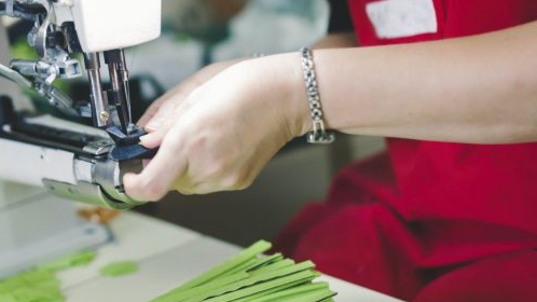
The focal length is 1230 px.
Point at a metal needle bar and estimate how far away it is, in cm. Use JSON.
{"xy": [120, 85], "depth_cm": 82.6}
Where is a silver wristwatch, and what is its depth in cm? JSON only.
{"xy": [314, 101], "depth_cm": 80.4}
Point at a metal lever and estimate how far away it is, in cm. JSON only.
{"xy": [30, 84], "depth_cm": 86.0}
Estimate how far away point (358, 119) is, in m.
0.808
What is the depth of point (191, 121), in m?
0.782
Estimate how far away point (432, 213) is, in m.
0.962
